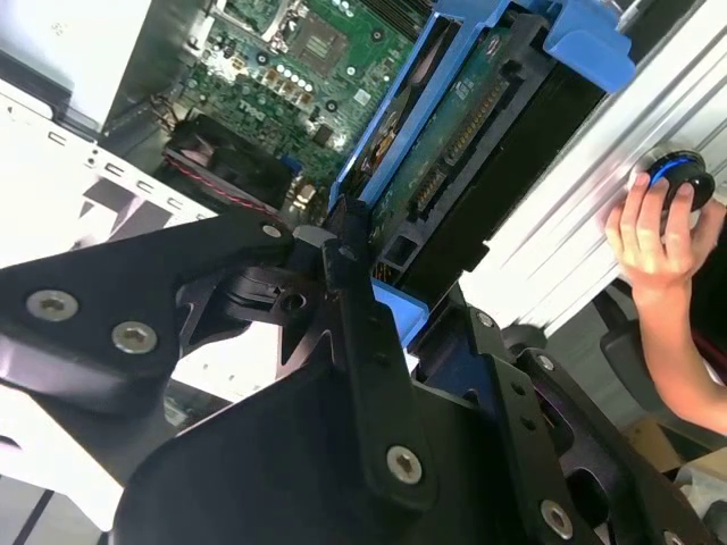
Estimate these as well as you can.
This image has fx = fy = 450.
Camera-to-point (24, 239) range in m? About 0.527 metres
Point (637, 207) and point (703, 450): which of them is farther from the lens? Point (703, 450)
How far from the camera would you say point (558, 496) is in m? About 0.073 metres
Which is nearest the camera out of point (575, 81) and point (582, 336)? Point (575, 81)
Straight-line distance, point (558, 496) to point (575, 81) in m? About 0.085 metres
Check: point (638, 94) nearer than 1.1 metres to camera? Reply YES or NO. YES
